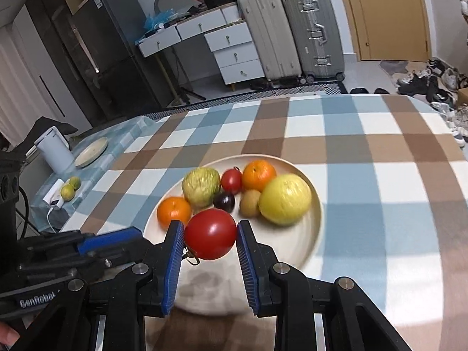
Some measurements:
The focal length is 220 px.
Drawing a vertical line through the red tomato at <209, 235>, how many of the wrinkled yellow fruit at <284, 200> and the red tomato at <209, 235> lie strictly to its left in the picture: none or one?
none
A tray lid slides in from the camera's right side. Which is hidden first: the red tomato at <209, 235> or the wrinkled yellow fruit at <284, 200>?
the wrinkled yellow fruit
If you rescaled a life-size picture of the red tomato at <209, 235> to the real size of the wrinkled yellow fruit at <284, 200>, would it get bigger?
yes
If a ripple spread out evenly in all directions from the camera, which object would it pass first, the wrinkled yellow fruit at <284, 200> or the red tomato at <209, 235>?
the red tomato
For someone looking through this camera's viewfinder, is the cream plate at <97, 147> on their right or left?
left
